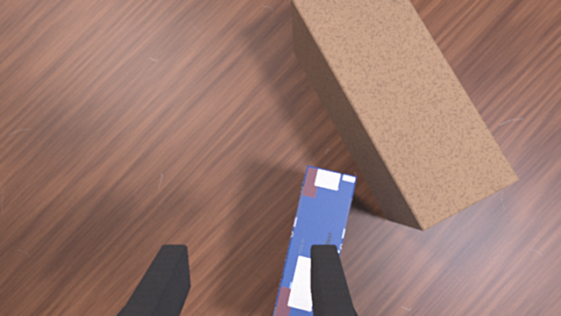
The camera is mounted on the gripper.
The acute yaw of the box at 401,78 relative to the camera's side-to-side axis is 62°.
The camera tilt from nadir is 7°.
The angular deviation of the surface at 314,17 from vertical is 90°.
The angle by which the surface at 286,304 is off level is 0°.
